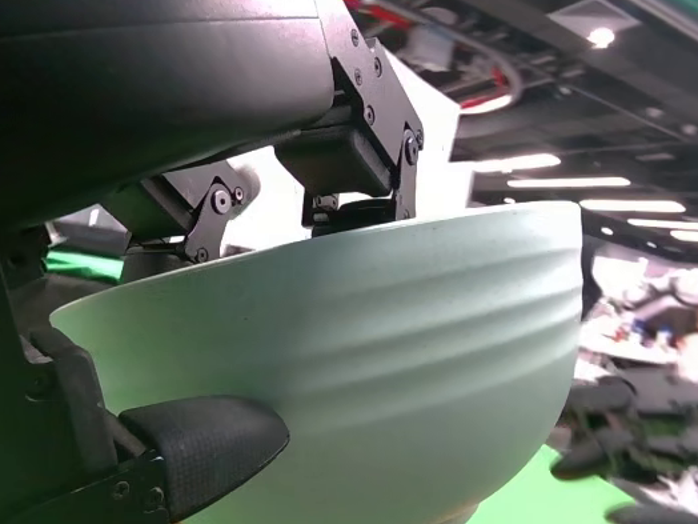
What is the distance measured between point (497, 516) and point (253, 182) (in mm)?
1190

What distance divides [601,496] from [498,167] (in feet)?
18.646

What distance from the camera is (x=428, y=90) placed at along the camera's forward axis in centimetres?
246.3

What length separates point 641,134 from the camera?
4.835 metres

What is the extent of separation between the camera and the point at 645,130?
4744 mm

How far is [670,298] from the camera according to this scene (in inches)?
99.70

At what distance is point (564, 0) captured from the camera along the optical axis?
3.544 metres

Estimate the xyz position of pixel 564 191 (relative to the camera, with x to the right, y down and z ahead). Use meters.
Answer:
(2.422, -0.795, 5.884)

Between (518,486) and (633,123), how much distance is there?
4945 millimetres

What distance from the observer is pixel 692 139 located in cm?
467.9

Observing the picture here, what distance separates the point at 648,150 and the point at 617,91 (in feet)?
3.357

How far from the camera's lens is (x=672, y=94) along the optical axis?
4.177m

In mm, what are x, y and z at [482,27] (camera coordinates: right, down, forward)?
(1052, -1843, 4085)

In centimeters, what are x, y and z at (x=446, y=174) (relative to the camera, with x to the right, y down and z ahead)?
(31.5, -28.3, 168.7)

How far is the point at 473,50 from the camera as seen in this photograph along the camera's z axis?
4412 millimetres

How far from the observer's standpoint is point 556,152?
564.2cm
